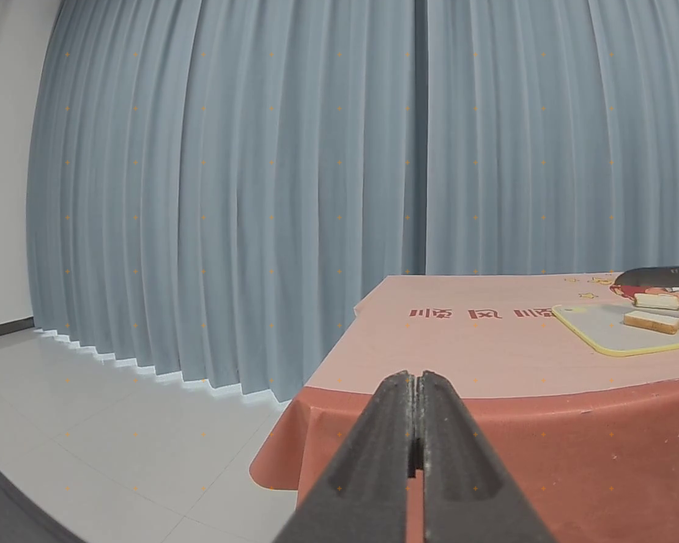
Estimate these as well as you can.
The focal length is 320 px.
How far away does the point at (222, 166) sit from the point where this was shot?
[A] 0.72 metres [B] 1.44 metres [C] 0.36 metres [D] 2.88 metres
[B] 1.44 metres
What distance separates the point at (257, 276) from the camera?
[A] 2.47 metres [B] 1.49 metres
[B] 1.49 metres
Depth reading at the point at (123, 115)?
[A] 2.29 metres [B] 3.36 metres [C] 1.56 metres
[C] 1.56 metres
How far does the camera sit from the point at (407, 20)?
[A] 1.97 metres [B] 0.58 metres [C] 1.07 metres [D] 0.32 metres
[C] 1.07 metres
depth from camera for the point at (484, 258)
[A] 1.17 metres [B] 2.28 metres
[A] 1.17 metres
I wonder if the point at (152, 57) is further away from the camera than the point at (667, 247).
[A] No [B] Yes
[B] Yes
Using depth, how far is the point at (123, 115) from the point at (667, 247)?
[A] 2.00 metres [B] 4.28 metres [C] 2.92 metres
[C] 2.92 metres
